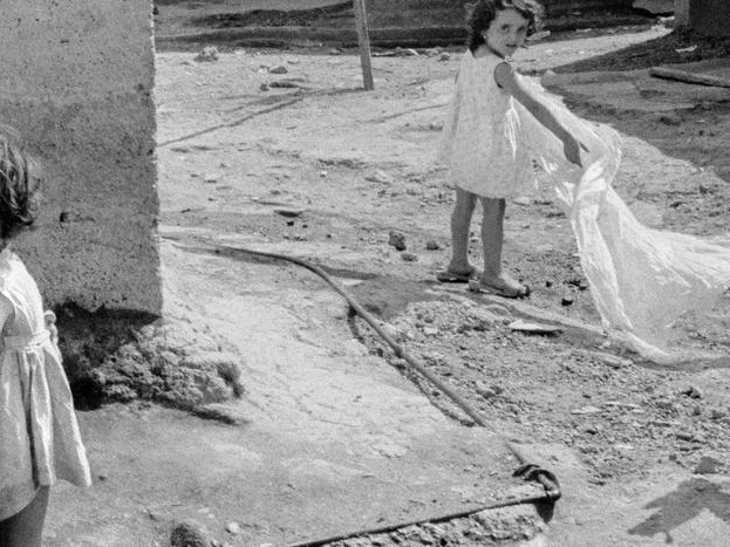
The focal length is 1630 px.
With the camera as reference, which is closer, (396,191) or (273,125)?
(396,191)

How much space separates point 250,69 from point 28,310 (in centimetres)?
977

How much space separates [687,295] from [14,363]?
9.43ft

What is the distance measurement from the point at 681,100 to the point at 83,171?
676cm

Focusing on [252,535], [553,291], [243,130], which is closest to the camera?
[252,535]

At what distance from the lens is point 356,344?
552 centimetres

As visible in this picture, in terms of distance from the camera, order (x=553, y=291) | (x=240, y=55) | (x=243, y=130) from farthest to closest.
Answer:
(x=240, y=55) > (x=243, y=130) > (x=553, y=291)

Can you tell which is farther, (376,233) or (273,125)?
(273,125)

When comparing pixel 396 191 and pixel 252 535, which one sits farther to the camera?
pixel 396 191

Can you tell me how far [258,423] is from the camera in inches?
180

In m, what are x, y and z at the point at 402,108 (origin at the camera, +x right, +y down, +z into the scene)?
(0.25, -1.08, 10.68)

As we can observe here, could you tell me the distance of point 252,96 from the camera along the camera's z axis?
11.5 metres

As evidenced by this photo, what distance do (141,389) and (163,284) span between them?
1.83 ft

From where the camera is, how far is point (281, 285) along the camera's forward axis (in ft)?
20.3

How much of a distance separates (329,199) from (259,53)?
5822mm

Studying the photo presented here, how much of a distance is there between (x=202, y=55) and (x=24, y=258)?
9.02m

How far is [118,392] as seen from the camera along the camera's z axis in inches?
180

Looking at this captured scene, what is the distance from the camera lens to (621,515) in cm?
424

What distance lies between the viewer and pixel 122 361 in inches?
180

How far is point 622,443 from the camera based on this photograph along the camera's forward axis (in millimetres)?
4858

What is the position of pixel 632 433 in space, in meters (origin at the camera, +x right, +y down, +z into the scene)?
(0.80, 0.48, 4.93)

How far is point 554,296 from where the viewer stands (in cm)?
653

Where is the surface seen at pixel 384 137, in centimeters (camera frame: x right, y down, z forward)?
(12, -81, 970)
